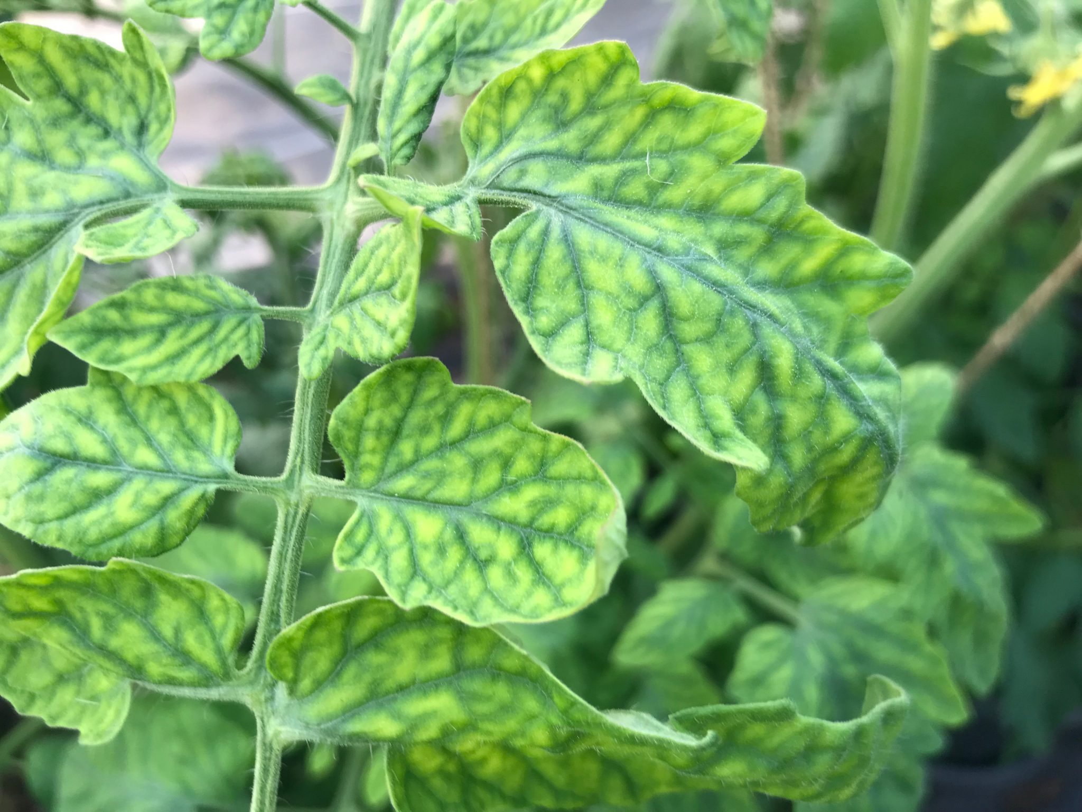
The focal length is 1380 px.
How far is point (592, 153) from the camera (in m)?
0.214
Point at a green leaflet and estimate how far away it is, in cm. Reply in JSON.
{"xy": [686, 276], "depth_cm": 20.6}
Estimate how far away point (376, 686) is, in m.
0.209
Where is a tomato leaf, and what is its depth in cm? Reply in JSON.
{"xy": [168, 330], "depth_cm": 21.7}
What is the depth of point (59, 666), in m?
0.226
